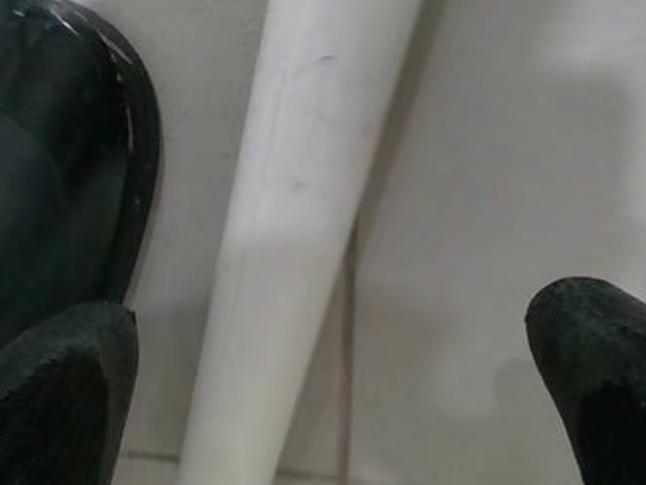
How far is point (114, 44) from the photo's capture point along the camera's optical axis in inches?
7.96

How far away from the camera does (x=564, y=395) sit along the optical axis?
0.095 metres

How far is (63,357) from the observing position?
8.4cm

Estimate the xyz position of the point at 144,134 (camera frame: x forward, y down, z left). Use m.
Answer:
(0.214, -0.037, 0.061)

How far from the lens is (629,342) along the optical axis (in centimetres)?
8.0

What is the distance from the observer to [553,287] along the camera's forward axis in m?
0.105

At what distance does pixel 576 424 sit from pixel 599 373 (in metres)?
0.011

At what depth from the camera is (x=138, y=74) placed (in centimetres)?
20.8

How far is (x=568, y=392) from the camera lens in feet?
0.305

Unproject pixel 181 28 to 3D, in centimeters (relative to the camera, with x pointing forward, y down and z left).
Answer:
(20.7, -7.0, 4.7)

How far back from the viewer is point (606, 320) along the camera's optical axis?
0.288ft

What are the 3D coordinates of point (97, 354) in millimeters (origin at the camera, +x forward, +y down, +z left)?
(89, 16, 32)

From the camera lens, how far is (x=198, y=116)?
0.710ft
